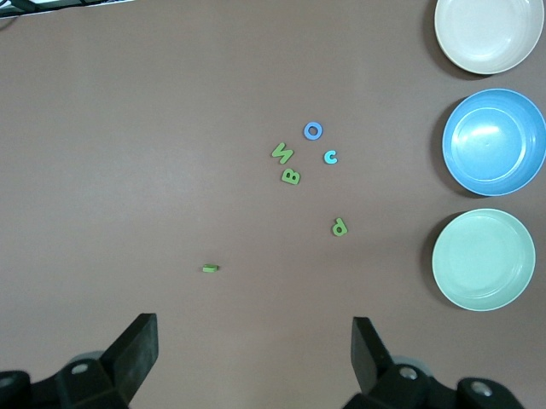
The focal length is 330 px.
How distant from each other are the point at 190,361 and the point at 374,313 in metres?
0.376

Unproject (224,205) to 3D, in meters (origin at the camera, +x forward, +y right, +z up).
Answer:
(0.633, -0.097, 0.005)

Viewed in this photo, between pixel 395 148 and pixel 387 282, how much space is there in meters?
0.261

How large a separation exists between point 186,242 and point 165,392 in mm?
308

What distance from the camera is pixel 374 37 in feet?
2.021

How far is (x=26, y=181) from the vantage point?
0.625 metres

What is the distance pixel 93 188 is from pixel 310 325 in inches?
19.61

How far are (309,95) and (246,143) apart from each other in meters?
0.150

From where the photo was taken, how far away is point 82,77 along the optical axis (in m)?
0.613

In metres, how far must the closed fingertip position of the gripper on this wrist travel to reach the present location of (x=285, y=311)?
0.506

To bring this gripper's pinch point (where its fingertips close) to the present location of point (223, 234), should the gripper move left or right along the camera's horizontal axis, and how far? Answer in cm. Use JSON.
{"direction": "left", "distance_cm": 9.1}

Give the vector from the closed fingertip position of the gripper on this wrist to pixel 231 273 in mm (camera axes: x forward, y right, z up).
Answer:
(479, -75, -66)

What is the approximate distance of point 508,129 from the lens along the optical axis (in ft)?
2.038

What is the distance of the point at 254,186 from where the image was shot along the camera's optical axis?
2.071 ft

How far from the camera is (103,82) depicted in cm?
61.4

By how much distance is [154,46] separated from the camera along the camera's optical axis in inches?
24.07

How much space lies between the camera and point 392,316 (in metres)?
0.653

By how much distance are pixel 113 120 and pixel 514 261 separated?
81.6 centimetres

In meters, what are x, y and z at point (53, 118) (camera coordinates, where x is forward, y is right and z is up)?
(0.617, -0.419, 0.169)

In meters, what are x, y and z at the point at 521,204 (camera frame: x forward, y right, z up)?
(0.641, 0.481, 0.008)

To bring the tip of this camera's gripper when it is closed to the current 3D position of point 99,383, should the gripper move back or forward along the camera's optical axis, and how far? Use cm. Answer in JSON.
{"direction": "back", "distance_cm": 6.5}

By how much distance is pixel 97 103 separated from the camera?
617mm
